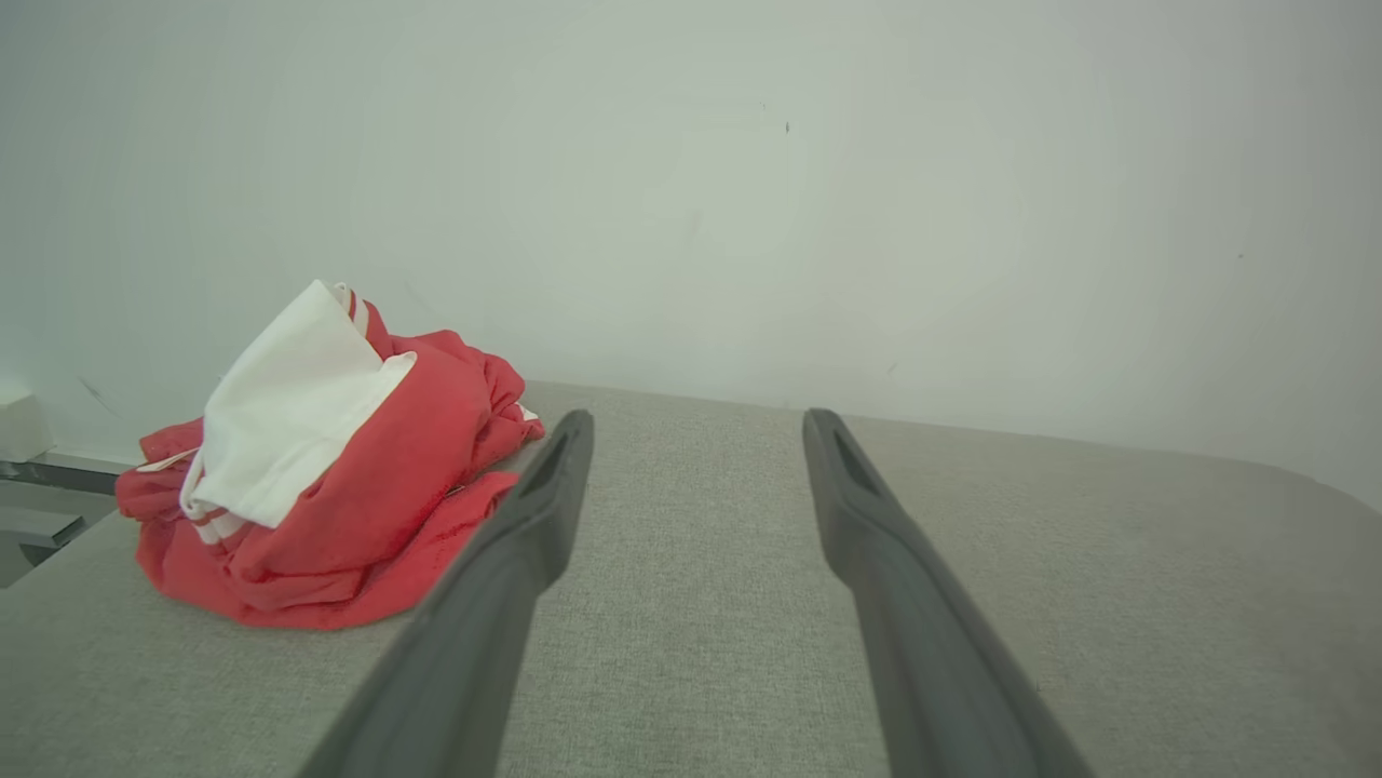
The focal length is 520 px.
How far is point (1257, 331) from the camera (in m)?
0.625
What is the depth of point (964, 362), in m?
0.649
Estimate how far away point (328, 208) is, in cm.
57.2
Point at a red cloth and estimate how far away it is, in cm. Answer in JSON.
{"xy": [342, 568], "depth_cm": 22.5}
